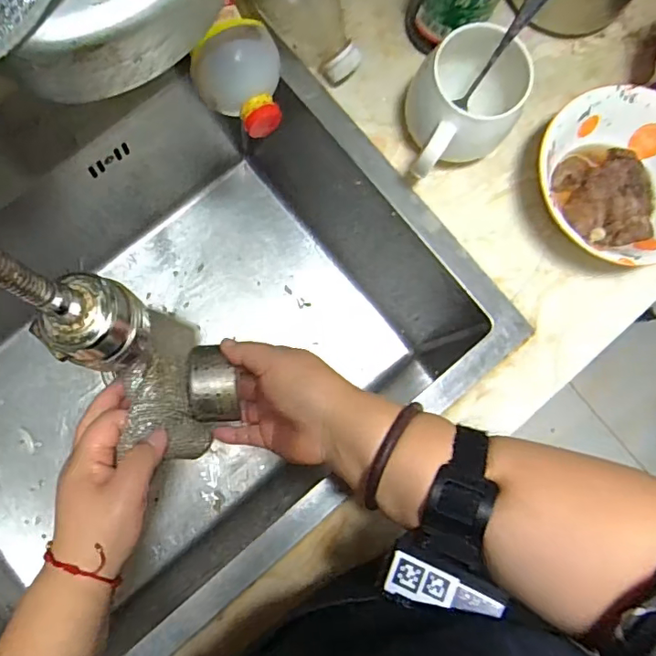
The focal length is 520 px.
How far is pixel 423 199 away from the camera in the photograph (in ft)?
1.59

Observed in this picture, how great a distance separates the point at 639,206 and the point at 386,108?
0.24 m

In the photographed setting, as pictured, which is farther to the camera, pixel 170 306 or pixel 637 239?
pixel 170 306

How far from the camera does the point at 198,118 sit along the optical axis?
0.55m

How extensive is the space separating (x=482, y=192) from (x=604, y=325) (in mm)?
161

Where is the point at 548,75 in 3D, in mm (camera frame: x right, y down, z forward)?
(204, -234, 521)

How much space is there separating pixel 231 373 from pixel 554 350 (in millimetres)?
282

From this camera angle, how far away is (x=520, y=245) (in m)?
0.49

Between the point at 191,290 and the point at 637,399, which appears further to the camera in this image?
the point at 637,399

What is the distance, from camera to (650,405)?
1.25m

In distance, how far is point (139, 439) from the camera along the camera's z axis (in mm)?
359

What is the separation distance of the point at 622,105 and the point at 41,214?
1.689ft

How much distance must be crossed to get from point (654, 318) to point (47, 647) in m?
1.29

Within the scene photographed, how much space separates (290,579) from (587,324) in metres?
0.34

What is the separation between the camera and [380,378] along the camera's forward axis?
0.66 m

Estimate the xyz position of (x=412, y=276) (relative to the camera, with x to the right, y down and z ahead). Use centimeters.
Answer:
(8.4, -5.1, 54.2)

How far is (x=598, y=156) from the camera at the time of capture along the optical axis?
494mm

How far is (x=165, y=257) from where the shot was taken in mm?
644

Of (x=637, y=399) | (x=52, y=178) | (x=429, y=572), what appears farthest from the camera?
(x=637, y=399)

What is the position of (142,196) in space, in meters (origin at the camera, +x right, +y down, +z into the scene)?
(-0.208, -0.145, 0.578)

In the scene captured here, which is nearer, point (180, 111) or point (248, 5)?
point (248, 5)

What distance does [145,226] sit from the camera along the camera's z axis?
2.085 feet

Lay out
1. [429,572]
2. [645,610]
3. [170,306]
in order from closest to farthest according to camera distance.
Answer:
[645,610]
[429,572]
[170,306]
